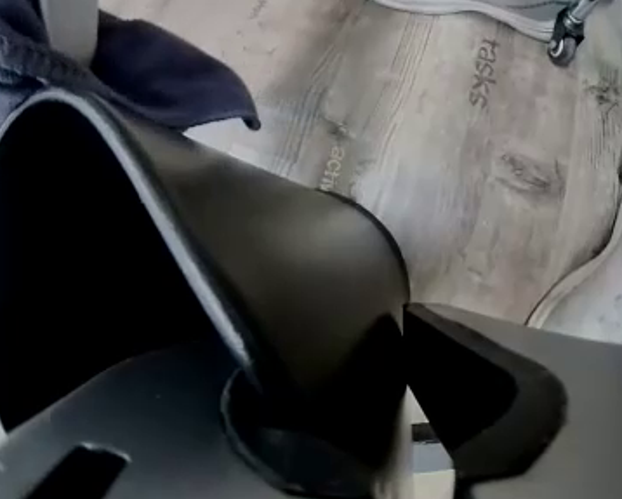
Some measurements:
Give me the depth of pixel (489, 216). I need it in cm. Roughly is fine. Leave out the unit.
23

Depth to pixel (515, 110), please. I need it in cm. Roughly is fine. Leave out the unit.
20

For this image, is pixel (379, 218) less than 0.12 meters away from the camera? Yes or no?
No

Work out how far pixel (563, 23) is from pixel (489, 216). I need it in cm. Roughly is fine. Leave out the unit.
25

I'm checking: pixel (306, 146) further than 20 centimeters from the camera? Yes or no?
Yes

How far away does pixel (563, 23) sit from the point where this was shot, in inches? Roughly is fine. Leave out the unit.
5

